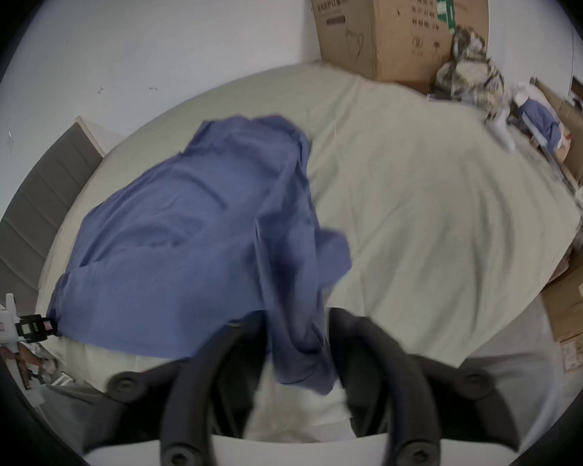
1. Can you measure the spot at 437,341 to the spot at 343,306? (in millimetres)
Approx. 86 millimetres.
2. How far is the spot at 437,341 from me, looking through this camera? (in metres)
Approx. 0.108 metres.
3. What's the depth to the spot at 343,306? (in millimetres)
Approx. 150 millimetres.
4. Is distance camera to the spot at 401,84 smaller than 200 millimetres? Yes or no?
No.
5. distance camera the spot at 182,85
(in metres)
Approx. 0.734 metres.
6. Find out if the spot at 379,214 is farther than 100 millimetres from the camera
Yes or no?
Yes.
